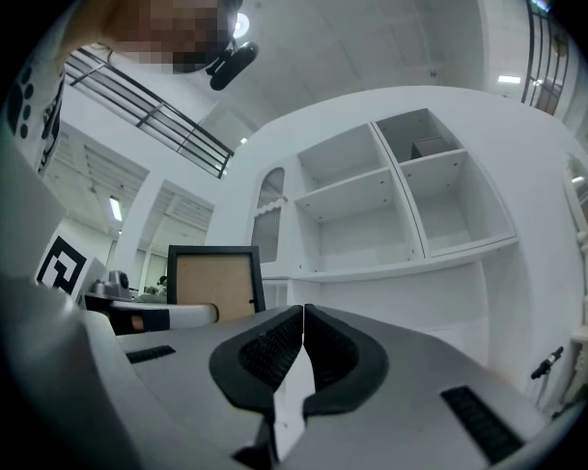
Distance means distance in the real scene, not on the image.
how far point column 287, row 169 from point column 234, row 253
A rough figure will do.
The distance from point column 287, row 169 to point column 234, row 253 is 0.6 meters.

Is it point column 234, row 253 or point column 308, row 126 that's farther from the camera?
Ranking point column 234, row 253 and point column 308, row 126 by depth, the farther comes out as point column 308, row 126.

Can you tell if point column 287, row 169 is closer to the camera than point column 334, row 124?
Yes.

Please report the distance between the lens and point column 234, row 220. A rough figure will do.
From where the picture was taken, point column 234, row 220 is about 1.5 meters away.

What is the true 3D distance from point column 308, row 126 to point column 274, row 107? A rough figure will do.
The segment joining point column 308, row 126 and point column 274, row 107 has a length of 2.8 meters.

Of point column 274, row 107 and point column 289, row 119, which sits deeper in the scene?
Between point column 274, row 107 and point column 289, row 119, the greater distance from the camera belongs to point column 274, row 107.

